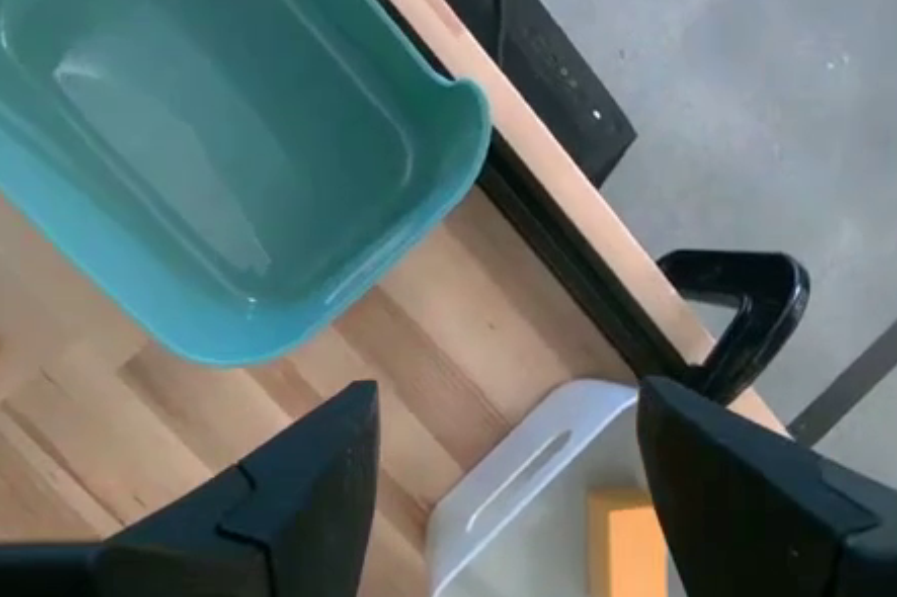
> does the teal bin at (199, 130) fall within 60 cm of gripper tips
yep
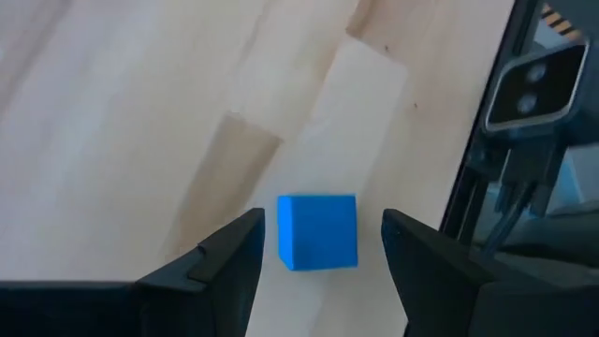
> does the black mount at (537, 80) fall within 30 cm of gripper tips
yep
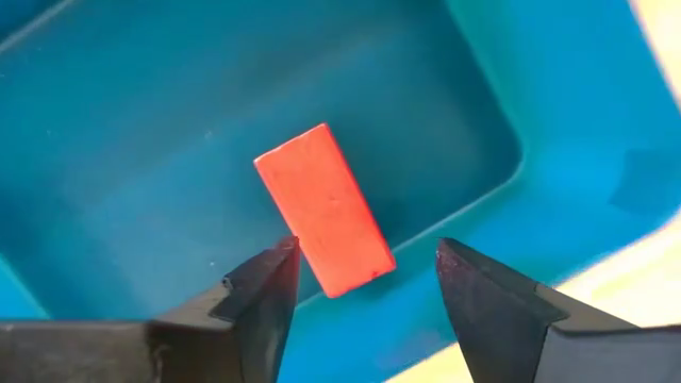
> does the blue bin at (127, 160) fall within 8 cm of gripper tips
nope
